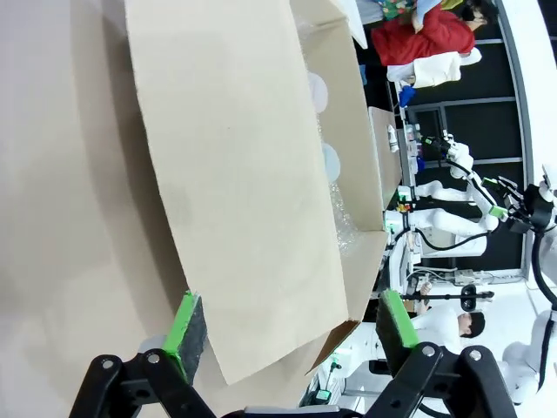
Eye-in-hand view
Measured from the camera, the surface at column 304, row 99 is 23.0cm away.
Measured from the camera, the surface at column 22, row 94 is 12.8cm away.
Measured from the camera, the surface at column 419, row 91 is 408.3cm away.
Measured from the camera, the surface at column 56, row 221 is 15.1cm away.
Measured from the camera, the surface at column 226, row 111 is 20.2cm away.
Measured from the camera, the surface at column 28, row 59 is 12.8cm away.
